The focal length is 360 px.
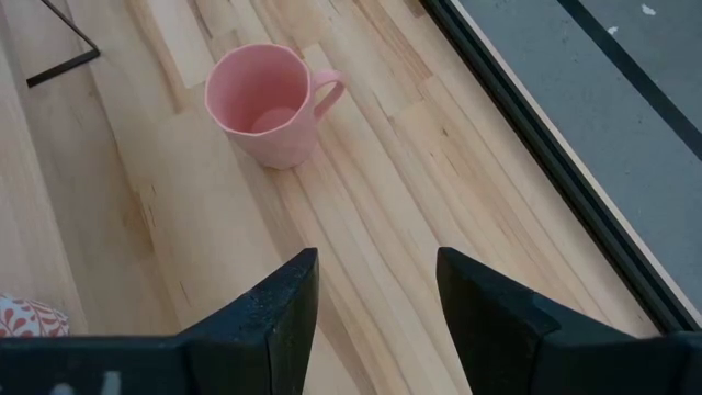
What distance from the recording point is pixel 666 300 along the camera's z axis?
0.318 meters

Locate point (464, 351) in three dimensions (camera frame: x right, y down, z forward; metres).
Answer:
(0.029, 0.037, 0.087)

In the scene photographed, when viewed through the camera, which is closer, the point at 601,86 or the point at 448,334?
the point at 448,334

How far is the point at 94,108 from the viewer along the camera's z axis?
1.332 feet

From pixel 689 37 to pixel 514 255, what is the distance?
1.754 metres

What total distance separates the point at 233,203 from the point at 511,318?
335 millimetres

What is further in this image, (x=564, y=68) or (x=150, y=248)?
(x=564, y=68)

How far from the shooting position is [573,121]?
124.9cm

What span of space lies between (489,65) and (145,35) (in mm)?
410

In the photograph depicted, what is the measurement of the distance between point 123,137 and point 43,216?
0.203 metres

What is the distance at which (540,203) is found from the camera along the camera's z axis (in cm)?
35.6

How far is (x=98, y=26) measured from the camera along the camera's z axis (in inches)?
17.26

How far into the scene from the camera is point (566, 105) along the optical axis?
1.274 meters

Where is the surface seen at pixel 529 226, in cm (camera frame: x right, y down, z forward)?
(18.2, 2.5, 35.0)

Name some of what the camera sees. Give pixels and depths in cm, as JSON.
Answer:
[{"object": "pink mug", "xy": [263, 104], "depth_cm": 37.1}]

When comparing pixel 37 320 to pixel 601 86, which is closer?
pixel 37 320

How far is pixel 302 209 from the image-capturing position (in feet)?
1.186

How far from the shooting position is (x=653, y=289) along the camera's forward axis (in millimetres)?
322
